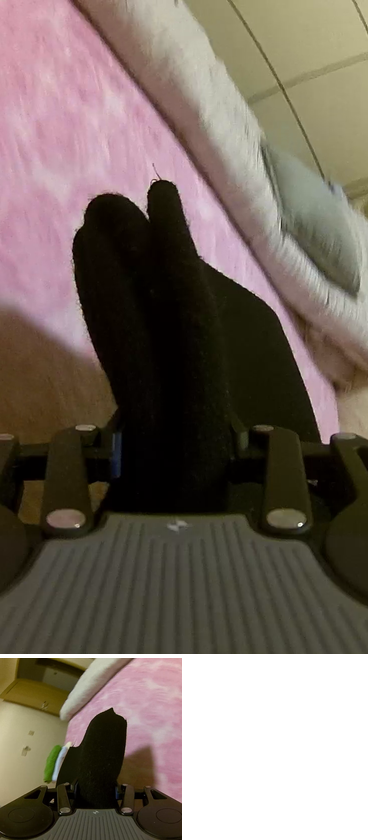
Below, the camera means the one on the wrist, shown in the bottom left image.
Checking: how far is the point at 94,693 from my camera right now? 698 mm from the camera.
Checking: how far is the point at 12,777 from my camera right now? 1323 mm from the camera.
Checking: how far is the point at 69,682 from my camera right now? 2727 mm from the camera.
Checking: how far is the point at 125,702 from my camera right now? 381 mm from the camera.
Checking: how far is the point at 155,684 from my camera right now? 254 mm from the camera.
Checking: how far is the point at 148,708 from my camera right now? 271 mm from the camera.
